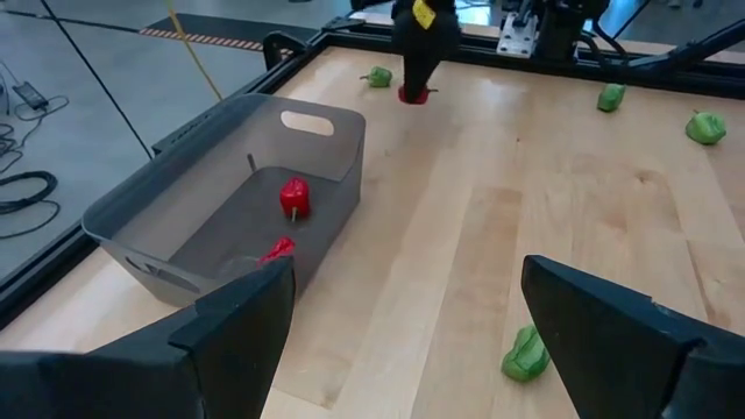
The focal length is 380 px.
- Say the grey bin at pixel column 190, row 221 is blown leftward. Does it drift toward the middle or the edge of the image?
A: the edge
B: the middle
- A: the edge
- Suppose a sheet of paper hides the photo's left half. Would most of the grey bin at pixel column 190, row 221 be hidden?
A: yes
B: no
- A: yes
